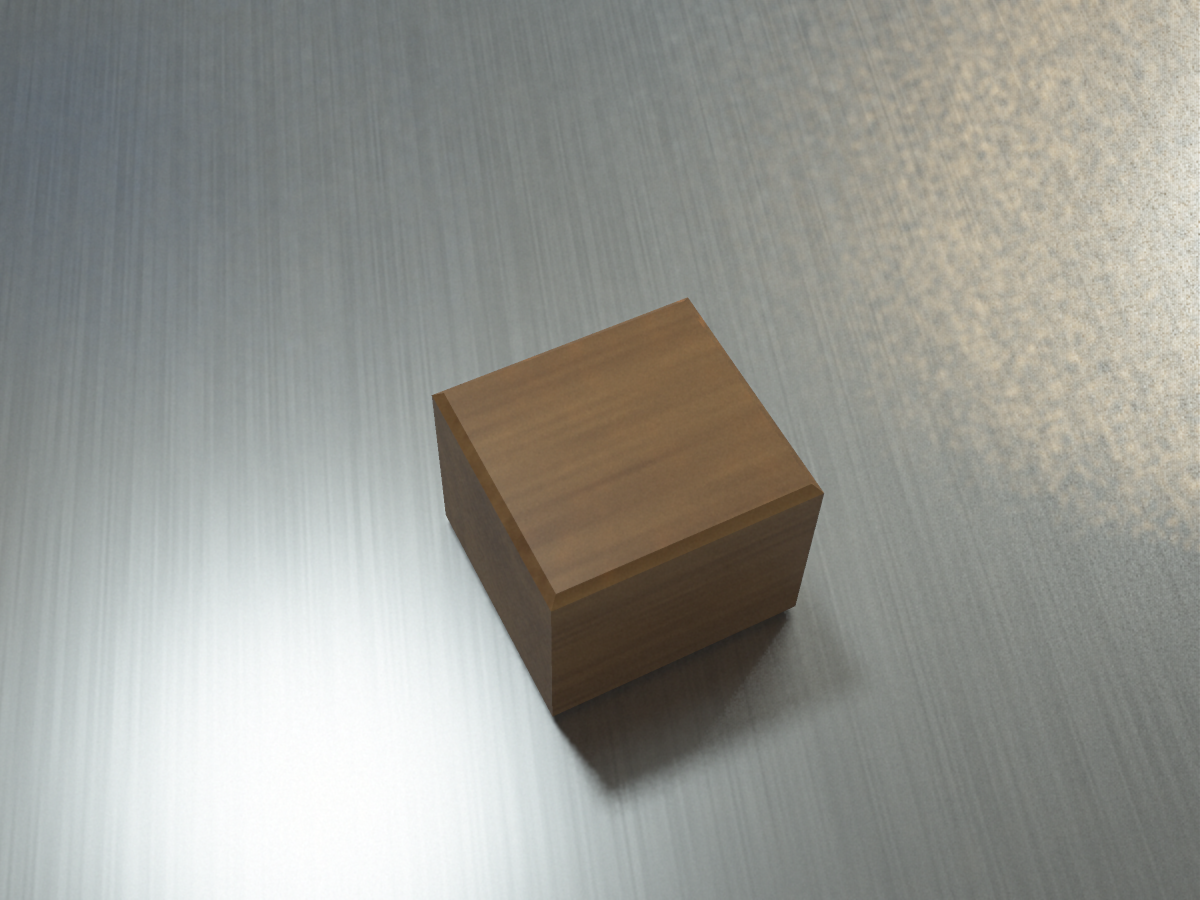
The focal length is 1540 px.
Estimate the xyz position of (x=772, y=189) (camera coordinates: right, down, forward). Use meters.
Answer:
(0.032, -0.048, 0.282)

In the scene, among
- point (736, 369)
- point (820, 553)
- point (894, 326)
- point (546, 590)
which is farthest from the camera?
point (894, 326)

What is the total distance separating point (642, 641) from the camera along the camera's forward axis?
21.5 cm

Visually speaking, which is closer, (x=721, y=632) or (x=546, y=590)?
(x=546, y=590)

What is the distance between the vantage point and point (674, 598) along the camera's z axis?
20.9 centimetres

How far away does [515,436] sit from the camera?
208 millimetres

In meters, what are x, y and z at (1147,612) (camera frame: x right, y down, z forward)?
(0.083, 0.025, 0.234)

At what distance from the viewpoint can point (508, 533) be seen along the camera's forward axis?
20.1cm

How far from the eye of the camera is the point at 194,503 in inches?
9.50

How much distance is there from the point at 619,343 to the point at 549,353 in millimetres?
10

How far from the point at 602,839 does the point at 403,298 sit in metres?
0.10

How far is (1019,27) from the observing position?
1.014 ft

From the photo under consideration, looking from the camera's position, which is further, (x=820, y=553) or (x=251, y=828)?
(x=820, y=553)

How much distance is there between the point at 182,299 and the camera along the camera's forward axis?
0.868 feet

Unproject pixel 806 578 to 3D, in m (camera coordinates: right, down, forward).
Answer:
(0.032, 0.020, 0.236)

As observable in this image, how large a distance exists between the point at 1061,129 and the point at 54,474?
192 mm

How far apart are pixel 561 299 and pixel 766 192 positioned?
45 mm

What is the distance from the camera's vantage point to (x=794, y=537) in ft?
0.70

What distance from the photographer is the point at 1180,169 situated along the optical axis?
0.29 metres

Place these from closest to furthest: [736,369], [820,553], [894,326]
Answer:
[736,369], [820,553], [894,326]

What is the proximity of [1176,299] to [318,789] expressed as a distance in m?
0.17
